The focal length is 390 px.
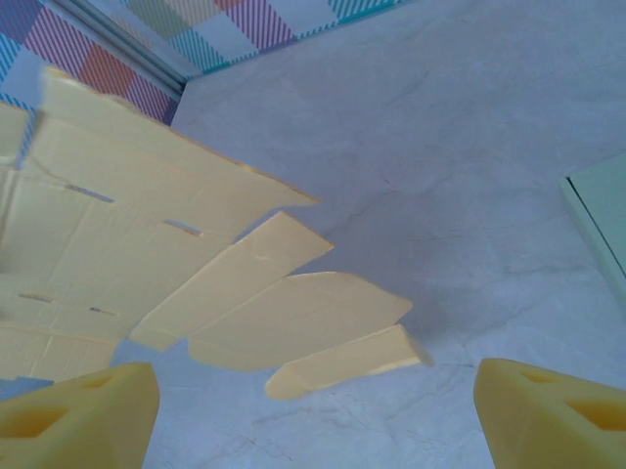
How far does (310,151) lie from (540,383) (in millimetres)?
451

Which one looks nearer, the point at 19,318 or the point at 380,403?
the point at 19,318

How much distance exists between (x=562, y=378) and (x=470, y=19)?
0.460 metres

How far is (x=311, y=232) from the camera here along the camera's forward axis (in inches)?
7.63

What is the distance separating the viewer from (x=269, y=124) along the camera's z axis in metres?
0.576

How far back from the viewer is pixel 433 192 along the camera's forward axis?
0.377 metres

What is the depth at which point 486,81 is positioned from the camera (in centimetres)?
38.5

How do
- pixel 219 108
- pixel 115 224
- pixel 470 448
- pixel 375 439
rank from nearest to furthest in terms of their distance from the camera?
1. pixel 115 224
2. pixel 470 448
3. pixel 375 439
4. pixel 219 108

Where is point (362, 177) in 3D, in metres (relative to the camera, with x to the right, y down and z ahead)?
(0.061, -0.066, 0.436)

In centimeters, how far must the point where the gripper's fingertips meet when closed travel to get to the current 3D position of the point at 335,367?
25.5

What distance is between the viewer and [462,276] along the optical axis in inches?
13.12

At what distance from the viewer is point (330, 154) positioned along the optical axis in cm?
47.9

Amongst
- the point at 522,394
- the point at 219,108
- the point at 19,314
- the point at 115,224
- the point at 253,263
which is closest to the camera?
the point at 522,394

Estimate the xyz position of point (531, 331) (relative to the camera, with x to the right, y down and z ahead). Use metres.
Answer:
(0.169, 0.073, 0.288)

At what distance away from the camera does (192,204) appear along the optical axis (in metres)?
0.181

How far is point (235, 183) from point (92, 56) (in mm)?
738

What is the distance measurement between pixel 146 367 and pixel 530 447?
8.2 cm

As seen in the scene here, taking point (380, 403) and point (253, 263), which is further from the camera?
point (380, 403)

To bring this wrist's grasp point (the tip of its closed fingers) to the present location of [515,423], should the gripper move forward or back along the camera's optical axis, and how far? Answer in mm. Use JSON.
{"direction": "back", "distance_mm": 17}

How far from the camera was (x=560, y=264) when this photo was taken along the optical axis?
0.292 m

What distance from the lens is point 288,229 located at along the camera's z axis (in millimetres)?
194

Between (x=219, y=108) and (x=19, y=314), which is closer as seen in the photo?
(x=19, y=314)

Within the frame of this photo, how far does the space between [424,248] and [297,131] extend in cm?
26.2

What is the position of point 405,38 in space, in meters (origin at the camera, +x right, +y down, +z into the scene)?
(0.120, -0.245, 0.473)

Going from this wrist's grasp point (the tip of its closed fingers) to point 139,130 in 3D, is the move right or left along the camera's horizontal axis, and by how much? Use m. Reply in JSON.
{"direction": "left", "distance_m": 0.066}

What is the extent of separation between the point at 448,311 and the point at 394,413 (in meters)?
0.099

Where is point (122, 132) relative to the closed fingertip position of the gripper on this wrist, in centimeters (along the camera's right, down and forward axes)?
(-7.3, -7.5, 5.4)
